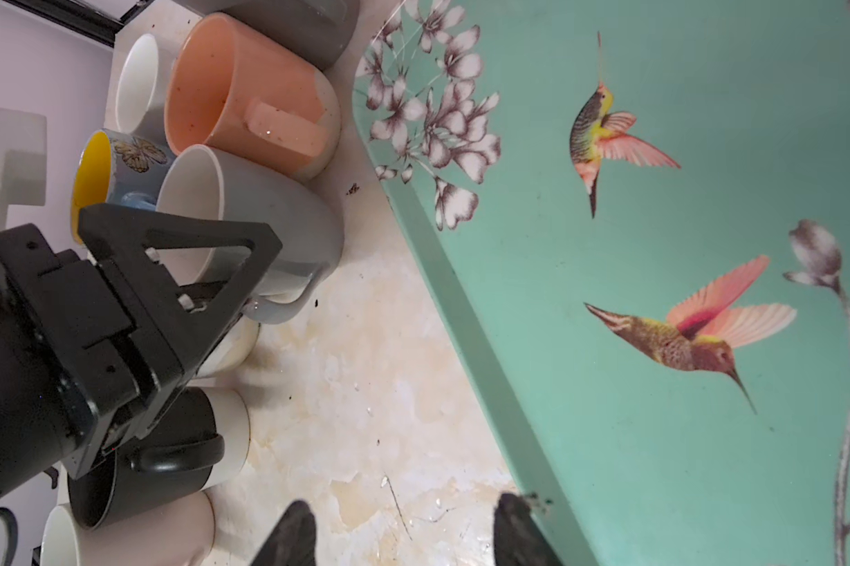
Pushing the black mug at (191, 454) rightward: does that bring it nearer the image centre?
yes
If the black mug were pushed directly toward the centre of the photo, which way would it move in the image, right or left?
right
